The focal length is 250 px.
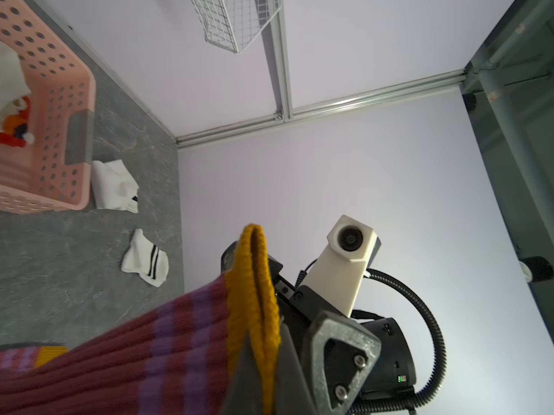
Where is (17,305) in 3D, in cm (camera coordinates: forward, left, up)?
(27.7, 31.4, -11.1)

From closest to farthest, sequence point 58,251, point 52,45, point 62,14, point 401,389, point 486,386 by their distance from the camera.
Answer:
point 401,389 < point 52,45 < point 58,251 < point 62,14 < point 486,386

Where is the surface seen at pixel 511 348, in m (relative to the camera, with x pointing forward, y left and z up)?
(0.663, -0.574, -0.325)

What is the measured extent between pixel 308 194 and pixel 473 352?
55.7 cm

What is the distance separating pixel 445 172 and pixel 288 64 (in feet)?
1.812

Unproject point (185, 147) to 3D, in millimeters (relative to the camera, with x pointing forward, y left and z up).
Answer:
(825, 318, 196)

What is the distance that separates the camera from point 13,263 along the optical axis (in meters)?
0.280

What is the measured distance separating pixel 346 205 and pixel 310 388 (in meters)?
0.688

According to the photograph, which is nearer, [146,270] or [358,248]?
[358,248]

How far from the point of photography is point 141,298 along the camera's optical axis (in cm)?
50.5

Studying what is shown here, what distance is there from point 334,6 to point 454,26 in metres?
0.333

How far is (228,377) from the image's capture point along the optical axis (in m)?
0.103

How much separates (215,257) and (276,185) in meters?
0.280

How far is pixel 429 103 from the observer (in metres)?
0.827

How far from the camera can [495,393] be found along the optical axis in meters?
0.644

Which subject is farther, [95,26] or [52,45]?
[95,26]

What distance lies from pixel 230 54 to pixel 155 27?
170 mm

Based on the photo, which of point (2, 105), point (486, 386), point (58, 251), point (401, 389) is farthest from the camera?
point (486, 386)

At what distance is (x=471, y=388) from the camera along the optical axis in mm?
649

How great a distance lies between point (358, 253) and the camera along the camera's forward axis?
0.191 metres

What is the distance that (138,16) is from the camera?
454mm

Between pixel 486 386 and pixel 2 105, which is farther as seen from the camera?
pixel 486 386

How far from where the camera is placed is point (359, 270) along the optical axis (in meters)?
0.191
